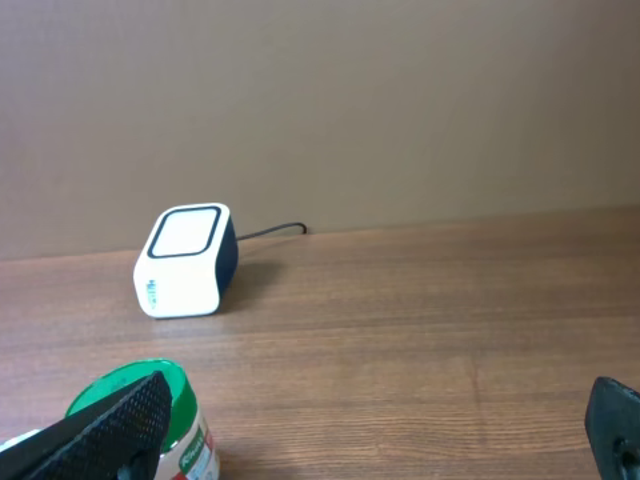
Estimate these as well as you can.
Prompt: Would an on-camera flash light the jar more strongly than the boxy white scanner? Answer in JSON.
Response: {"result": "yes"}

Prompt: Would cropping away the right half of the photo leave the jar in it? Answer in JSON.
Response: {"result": "yes"}

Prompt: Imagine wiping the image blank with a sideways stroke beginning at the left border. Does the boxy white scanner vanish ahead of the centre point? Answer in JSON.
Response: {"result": "yes"}

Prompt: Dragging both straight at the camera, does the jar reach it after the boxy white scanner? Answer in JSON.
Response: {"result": "no"}

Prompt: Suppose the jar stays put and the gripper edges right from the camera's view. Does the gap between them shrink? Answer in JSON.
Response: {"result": "no"}

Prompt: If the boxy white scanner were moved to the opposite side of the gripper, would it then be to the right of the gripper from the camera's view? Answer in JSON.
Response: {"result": "yes"}

